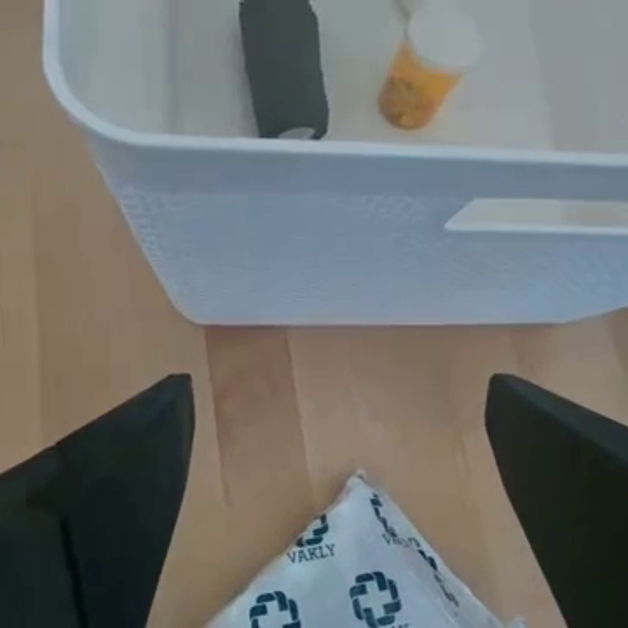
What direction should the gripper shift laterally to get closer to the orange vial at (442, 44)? Right
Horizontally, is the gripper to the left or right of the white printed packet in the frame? Left
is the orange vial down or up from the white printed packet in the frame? Up
